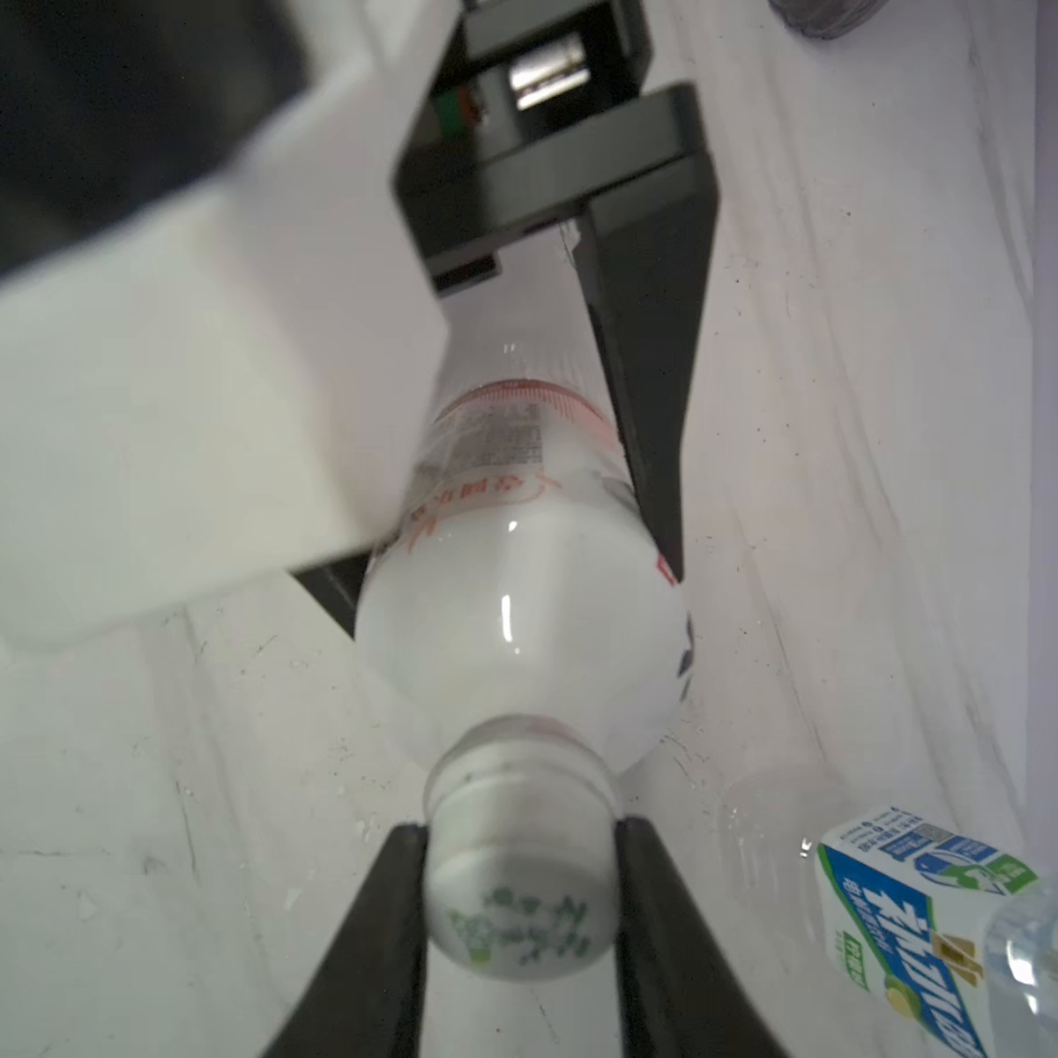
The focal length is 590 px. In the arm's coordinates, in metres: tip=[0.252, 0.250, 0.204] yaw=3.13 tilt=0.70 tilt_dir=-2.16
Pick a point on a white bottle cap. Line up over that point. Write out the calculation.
White bottle cap: pixel (518, 908)
Spot straight below the gripper: (519, 855)
Error right in the picture ≈ -0.007 m
Error up in the picture ≈ 0.001 m
Picture right, in the arm's axes = (cos(yaw), sin(yaw)) = (cos(3.13), sin(3.13)) = (-1.000, 0.012)
Picture up, in the arm's axes = (-sin(yaw), cos(yaw)) = (-0.012, -1.000)
Move = error right × picture right + error up × picture up = -0.007 × (-1.000, 0.012) + 0.001 × (-0.012, -1.000) = (0.007, -0.001) m
Goal = tip + move = (0.252, 0.250) + (0.007, -0.001) = (0.259, 0.249) m
Length of the move = √(0.007² + (-0.001)²) = 0.007 m
Lined up to begin with (within 0.02 m)? 0.007 < 0.02, so yes
